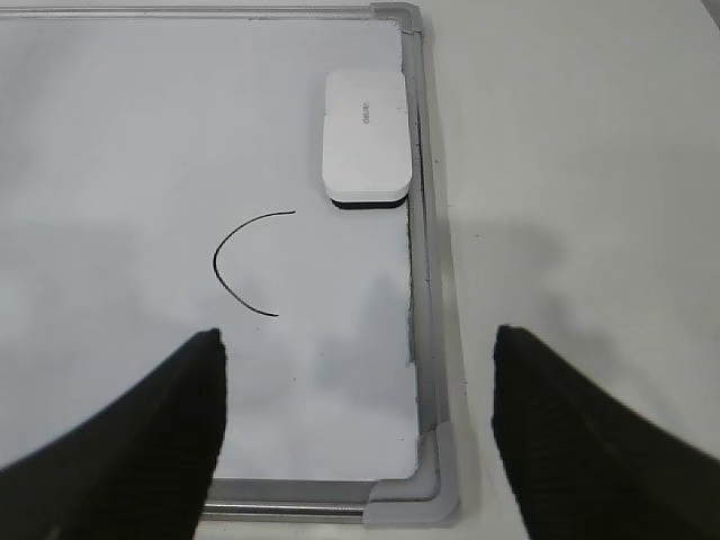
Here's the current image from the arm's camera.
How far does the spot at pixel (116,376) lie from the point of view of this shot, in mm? Roughly 315 millimeters from the viewpoint.
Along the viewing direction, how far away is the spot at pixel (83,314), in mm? 340 millimeters.
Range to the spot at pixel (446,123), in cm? The spot at pixel (446,123) sits about 44.8 centimeters away.
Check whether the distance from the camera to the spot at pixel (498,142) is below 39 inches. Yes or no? yes
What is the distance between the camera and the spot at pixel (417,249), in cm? It's 36.3 centimeters away.
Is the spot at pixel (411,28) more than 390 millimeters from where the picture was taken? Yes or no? yes
